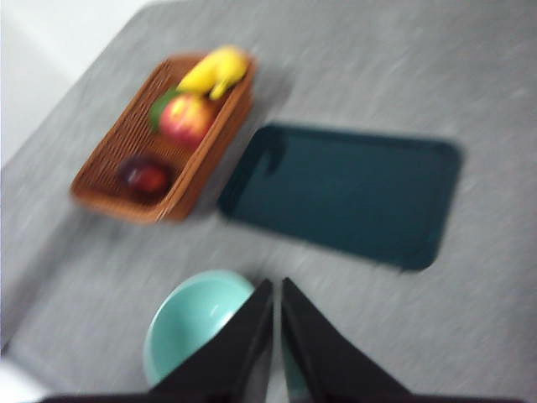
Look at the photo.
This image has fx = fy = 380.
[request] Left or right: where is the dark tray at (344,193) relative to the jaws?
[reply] right
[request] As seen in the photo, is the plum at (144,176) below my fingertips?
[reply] no
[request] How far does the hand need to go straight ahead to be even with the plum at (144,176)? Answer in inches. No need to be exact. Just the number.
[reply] 15
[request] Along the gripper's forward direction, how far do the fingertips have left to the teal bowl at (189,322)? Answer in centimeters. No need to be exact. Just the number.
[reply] 22
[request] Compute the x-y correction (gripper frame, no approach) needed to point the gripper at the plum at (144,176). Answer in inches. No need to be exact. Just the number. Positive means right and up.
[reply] (-7, -3)
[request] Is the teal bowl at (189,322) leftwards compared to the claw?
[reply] yes
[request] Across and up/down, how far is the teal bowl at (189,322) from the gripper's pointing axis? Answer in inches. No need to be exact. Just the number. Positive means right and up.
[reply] (-4, -7)
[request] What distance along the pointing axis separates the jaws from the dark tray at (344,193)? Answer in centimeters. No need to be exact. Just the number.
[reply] 30
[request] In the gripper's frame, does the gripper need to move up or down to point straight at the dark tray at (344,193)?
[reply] down
